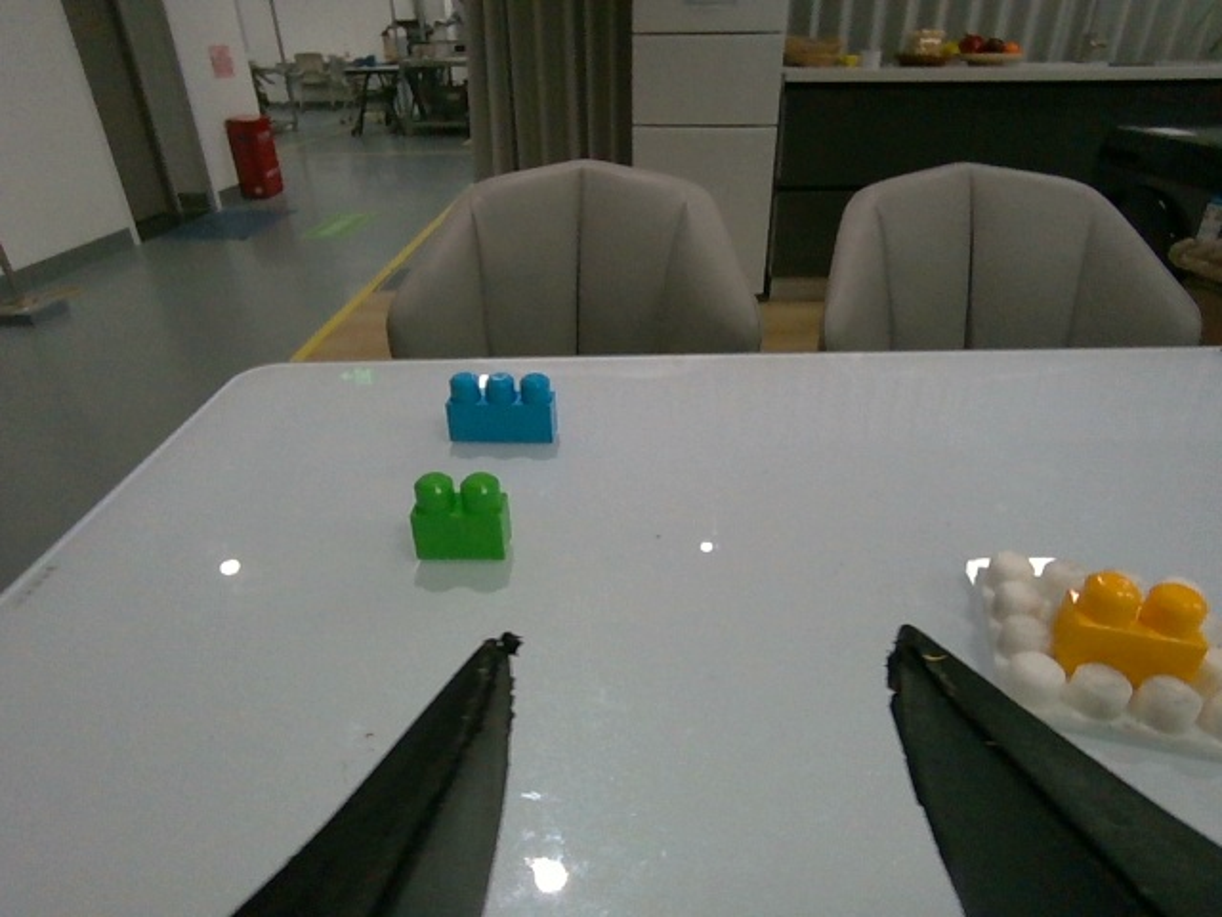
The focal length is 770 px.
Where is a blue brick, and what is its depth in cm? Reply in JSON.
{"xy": [493, 415], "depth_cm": 69.7}
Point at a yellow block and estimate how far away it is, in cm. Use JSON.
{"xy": [1104, 625], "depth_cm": 41.2}
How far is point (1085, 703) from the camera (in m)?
0.405
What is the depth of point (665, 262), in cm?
103.7
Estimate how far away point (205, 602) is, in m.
0.519
